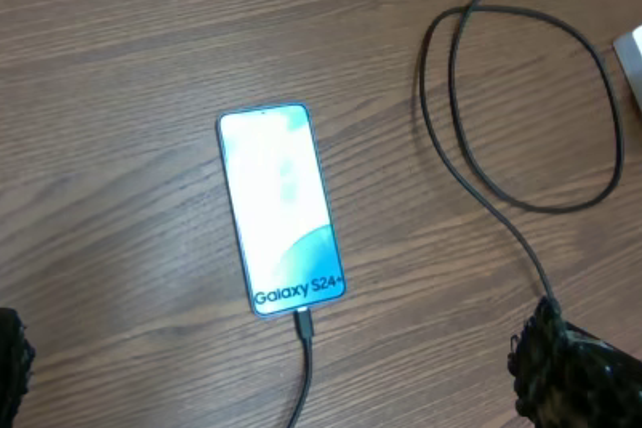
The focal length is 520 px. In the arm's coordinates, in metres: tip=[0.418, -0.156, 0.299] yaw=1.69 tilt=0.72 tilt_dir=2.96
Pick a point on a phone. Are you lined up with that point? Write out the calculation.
Phone: pixel (268, 140)
Where the gripper would land, going straight down: (174, 290)
Gap right in the image: about 0.066 m
Gap up in the image: about 0.117 m
Image right, in the arm's axes = (cos(yaw), sin(yaw)) = (cos(1.69), sin(1.69)) = (-0.119, 0.993)
Image up, in the arm's axes = (-sin(yaw), cos(yaw)) = (-0.993, -0.119)
Move = gap right * image right + gap up * image up = 0.066 * (-0.119, 0.993) + 0.117 * (-0.993, -0.119) = (-0.124, 0.052) m
Target = tip + move = (0.418, -0.156) + (-0.124, 0.052) = (0.294, -0.104) m
Distance to move = sqrt((-0.124)^2 + 0.052^2) = 0.134 m
Lined up (within 0.02 m)? 0.134 >= 0.02, so no
